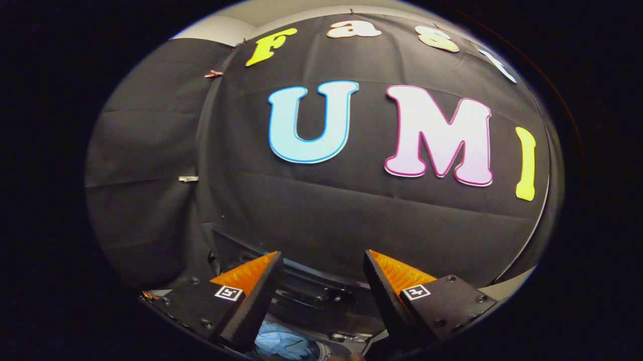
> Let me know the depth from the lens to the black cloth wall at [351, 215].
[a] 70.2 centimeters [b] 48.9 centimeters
b
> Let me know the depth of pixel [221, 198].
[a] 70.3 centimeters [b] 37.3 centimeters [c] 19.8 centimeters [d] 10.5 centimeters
a
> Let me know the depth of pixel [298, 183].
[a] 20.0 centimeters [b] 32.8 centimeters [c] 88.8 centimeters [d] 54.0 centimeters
d
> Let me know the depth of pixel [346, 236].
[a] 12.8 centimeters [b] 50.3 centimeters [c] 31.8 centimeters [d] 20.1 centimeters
b
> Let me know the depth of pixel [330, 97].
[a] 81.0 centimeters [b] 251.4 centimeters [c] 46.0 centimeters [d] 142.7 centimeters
c
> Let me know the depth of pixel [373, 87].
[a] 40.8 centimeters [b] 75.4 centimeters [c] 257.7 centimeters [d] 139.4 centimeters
a
